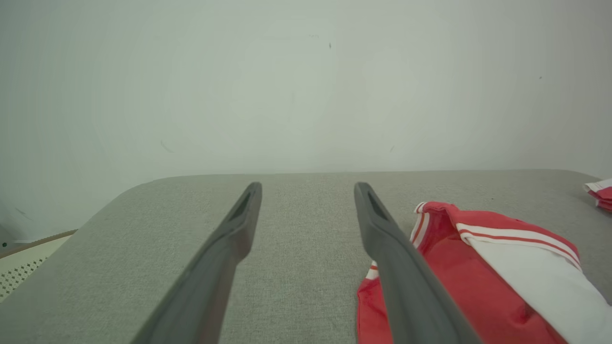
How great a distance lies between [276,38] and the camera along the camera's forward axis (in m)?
0.470

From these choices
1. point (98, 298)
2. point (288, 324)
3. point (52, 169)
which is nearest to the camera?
point (288, 324)

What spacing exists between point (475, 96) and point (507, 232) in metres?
0.485

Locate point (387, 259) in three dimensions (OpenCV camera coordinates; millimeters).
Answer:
(27, 26, 74)

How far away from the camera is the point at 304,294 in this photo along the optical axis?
219mm

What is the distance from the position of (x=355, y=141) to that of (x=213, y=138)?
0.346 meters

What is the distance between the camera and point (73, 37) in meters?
0.434

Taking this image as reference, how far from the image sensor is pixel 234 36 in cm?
46.2

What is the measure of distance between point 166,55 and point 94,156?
30.7cm

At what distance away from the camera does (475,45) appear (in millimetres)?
504

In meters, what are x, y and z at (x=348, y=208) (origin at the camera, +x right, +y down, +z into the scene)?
(0.065, 0.040, 0.335)

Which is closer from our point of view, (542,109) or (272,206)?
(272,206)

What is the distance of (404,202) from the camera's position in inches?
13.86

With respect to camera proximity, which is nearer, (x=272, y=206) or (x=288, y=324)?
(x=288, y=324)

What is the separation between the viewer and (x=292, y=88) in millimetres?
513

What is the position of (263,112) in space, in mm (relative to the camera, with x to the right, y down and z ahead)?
(-93, -159, 530)

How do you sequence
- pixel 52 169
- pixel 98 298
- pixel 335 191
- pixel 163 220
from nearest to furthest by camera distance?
1. pixel 98 298
2. pixel 163 220
3. pixel 335 191
4. pixel 52 169

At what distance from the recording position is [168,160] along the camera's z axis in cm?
55.7

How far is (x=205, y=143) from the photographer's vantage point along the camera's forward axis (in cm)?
54.8

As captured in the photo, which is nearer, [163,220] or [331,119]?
[163,220]

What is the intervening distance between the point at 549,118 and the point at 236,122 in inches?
32.87

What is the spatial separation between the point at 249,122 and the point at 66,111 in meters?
0.410

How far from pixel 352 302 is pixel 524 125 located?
0.723 meters
